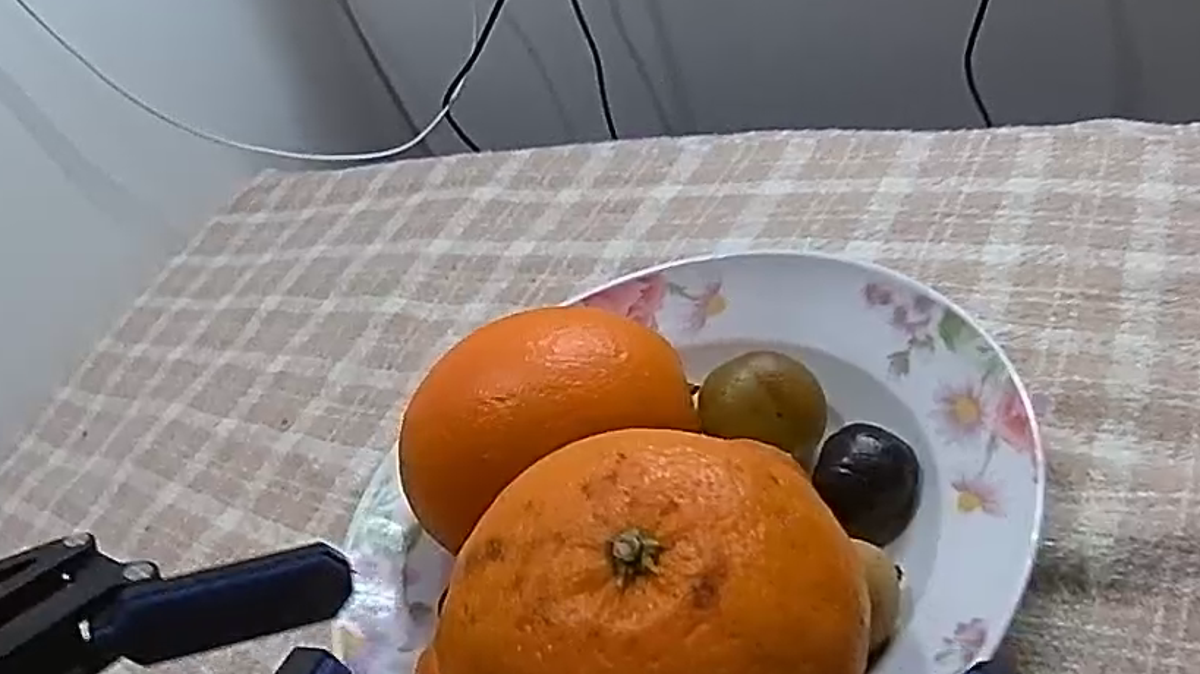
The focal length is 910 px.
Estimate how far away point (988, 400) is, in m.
0.200
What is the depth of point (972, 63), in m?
0.454
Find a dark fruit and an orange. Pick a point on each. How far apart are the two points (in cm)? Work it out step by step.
Dark fruit: at (868, 472), depth: about 20.5 cm
Orange: at (526, 386), depth: about 20.5 cm
Difference across the image: about 8.1 cm
Depth difference = 20.5 - 20.5 = 0.0 cm
Straight-line distance = sqrt(difference across the image^2 + depth difference^2) = sqrt(8.1^2 + 0.0^2) = 8.1 cm
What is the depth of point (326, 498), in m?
0.312
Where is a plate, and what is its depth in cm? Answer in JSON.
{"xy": [900, 359], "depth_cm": 22.8}
